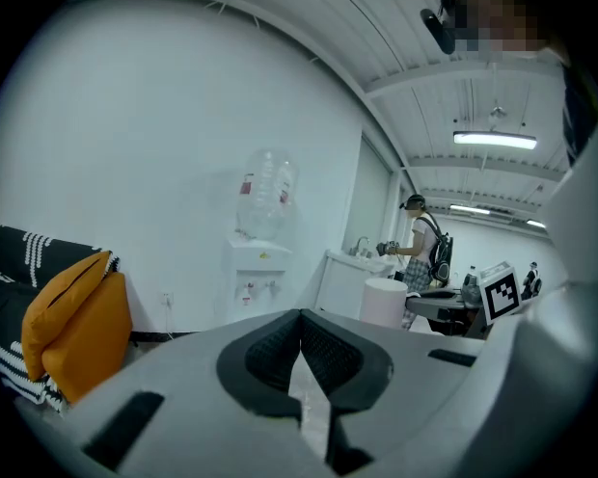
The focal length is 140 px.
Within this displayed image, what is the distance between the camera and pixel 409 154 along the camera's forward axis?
231.1 centimetres

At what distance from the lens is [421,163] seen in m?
2.24

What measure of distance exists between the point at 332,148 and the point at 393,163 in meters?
1.97

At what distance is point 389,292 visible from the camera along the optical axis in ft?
0.70

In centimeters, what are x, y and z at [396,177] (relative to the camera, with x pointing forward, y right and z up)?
(260.7, 206.7, 129.4)

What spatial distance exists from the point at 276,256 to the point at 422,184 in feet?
14.72

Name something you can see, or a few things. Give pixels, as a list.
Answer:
- cup (382,249)

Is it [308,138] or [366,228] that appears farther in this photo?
[366,228]

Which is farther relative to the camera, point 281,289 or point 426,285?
point 426,285

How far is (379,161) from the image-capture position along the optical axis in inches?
88.96

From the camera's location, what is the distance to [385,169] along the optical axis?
8.047ft

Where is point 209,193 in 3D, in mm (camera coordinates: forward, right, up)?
(766, -530, 273)

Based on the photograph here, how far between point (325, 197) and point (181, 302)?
1.42 metres

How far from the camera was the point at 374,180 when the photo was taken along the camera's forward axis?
2186 millimetres

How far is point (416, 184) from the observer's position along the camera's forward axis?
9.970ft

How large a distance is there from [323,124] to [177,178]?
1309 millimetres

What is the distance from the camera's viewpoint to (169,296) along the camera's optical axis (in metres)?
0.69

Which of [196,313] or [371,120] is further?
[371,120]
